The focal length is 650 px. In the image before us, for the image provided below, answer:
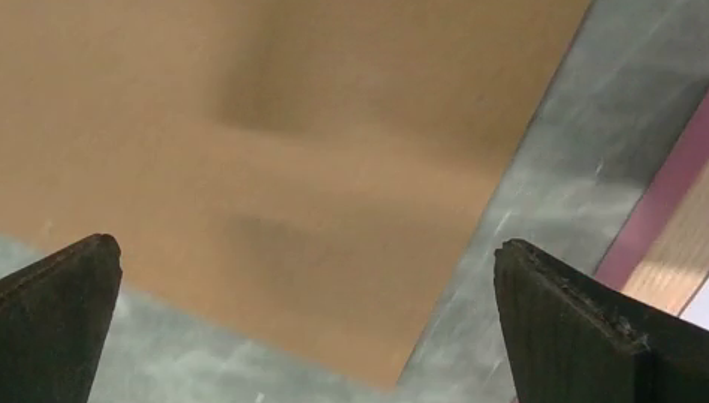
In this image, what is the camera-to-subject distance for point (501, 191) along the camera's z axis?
0.181 m

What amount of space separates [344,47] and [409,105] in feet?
0.076

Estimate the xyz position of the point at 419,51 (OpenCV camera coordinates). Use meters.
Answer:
(0.017, -0.038, 0.166)

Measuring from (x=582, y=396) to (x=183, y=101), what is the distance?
135mm

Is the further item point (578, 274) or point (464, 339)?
point (464, 339)

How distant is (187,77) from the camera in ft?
0.600

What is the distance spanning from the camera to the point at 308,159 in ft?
0.618

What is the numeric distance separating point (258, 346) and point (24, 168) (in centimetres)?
10.0

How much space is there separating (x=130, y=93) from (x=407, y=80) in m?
0.083

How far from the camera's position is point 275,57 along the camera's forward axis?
0.572 ft

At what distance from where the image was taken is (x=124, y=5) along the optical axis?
0.176 metres

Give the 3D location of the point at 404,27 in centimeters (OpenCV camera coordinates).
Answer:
(1.3, -4.4, 16.3)

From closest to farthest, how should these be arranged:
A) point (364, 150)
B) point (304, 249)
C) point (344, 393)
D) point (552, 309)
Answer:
point (552, 309)
point (364, 150)
point (304, 249)
point (344, 393)

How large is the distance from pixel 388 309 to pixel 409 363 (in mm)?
23

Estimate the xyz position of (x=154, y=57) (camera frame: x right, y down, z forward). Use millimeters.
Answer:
(-57, -41, 182)

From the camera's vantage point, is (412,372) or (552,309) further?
(412,372)

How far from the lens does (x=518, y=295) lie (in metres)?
0.131

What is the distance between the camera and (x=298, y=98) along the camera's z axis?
0.588 feet

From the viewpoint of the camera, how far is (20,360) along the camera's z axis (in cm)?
10.2

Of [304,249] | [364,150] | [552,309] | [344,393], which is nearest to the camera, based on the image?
[552,309]

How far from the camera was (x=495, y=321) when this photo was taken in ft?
0.668

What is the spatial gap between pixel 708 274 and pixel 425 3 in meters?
0.096

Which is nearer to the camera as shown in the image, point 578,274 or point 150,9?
point 578,274
